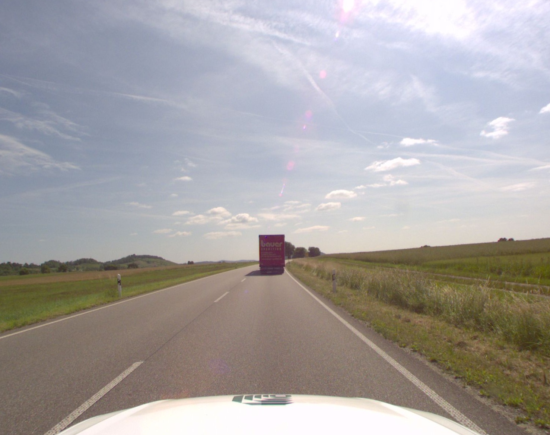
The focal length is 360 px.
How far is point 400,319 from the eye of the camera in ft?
28.9

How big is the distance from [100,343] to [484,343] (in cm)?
693

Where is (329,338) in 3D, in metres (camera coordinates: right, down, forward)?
(1.03, 2.27, 6.72)

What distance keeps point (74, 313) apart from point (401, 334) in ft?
31.8

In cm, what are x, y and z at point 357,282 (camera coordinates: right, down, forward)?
(396, 314, 1757)

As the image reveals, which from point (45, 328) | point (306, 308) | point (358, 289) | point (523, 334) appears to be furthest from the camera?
point (358, 289)

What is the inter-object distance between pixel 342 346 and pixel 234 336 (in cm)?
212

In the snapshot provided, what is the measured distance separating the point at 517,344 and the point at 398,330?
2.01 m

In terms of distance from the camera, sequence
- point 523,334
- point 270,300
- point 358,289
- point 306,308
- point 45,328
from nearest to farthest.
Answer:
1. point 523,334
2. point 45,328
3. point 306,308
4. point 270,300
5. point 358,289

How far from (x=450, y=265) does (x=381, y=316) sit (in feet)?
62.6

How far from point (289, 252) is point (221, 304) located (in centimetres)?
2315

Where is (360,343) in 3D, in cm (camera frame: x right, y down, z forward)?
(151, 222, 631)

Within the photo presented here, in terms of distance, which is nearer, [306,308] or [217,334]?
[217,334]

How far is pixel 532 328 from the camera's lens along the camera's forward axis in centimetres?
593

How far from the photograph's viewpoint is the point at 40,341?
262 inches

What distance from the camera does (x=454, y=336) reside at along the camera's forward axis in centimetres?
650

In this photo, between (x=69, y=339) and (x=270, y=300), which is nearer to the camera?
(x=69, y=339)

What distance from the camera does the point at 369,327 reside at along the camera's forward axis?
7.77m

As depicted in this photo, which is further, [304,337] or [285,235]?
[285,235]

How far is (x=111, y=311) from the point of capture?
36.3 ft

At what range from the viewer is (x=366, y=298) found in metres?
12.8

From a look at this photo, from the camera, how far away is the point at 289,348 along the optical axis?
236 inches

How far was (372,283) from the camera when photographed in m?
15.0
